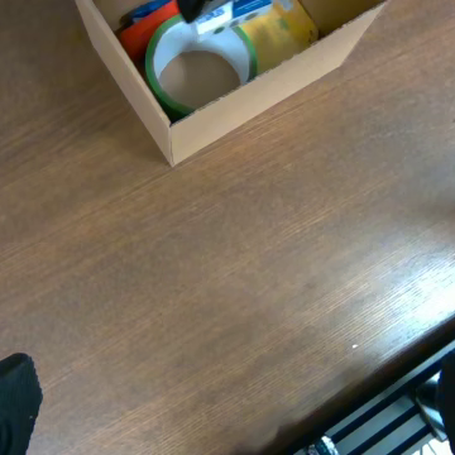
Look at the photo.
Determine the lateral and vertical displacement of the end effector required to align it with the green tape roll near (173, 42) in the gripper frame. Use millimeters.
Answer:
59 millimeters left and 61 millimeters up.
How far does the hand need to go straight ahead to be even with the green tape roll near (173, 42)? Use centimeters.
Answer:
Roughly 30.8 centimeters.
